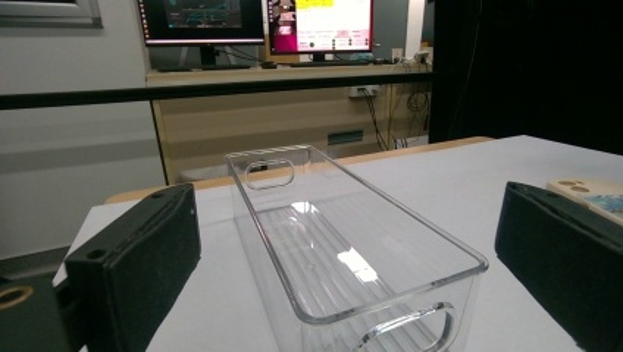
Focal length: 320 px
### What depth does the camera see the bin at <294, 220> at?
349 millimetres.

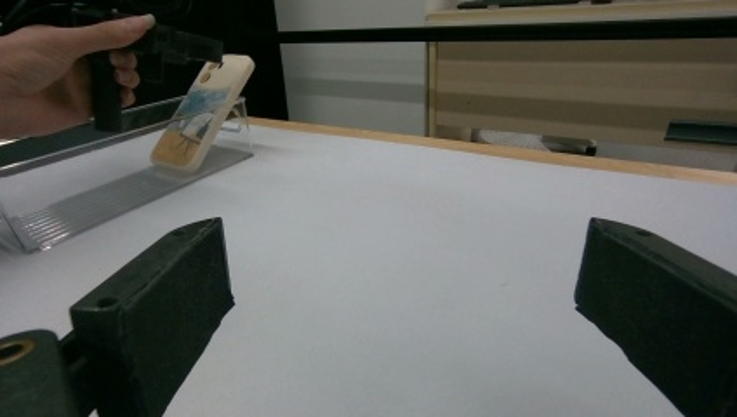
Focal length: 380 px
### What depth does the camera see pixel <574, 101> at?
1290 millimetres.

